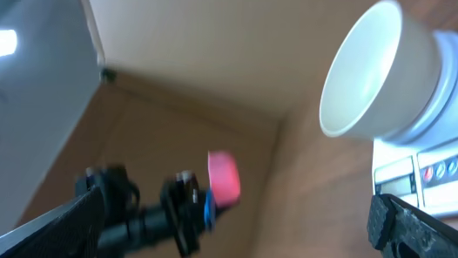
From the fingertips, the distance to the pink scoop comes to 0.290 m.
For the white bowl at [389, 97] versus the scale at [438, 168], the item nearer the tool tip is the white bowl.
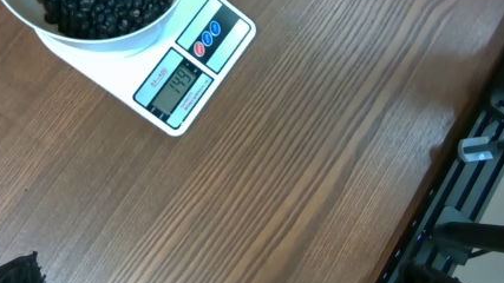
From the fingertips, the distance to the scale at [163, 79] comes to 0.314 m.
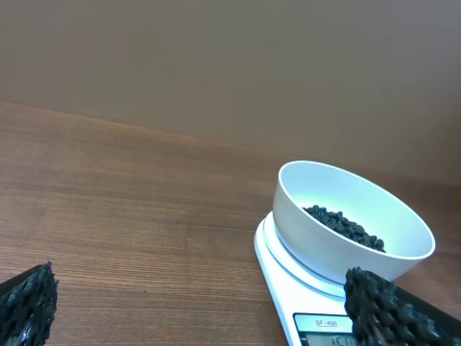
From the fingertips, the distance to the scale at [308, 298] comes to 0.250 m.
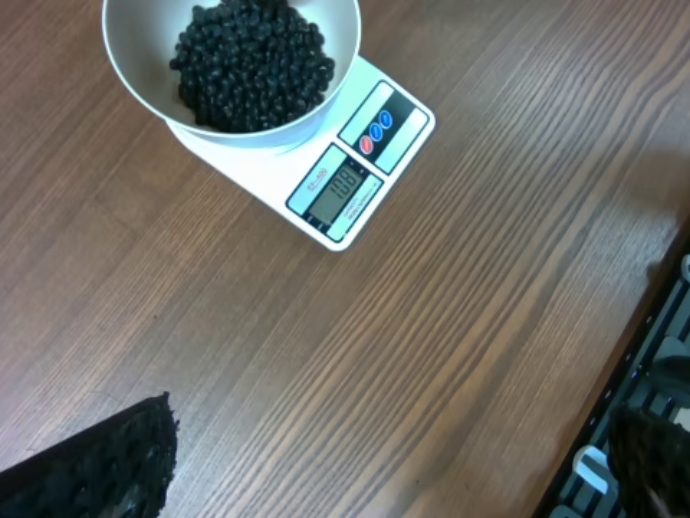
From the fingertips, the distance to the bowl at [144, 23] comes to 0.361 m.
